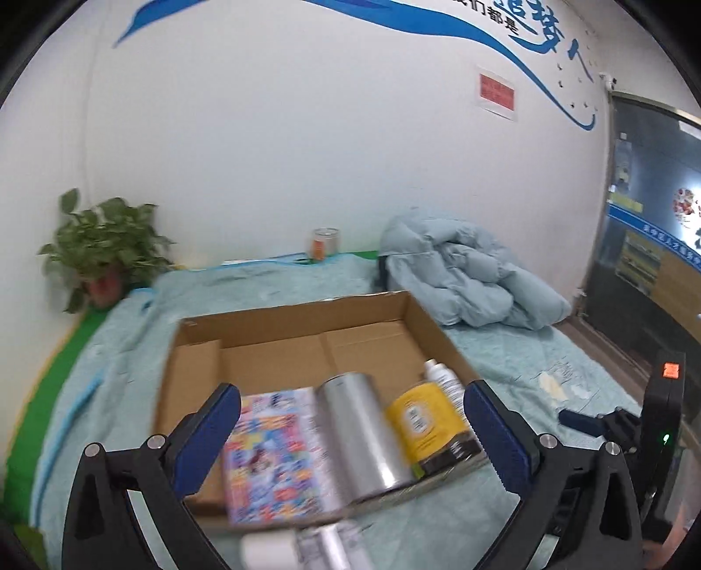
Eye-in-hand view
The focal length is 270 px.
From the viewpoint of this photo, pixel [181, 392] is 30.8 cm away.
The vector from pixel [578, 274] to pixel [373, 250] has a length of 189.5 cm.
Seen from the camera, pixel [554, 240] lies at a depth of 133.7 cm.
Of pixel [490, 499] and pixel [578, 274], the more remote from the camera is pixel [578, 274].
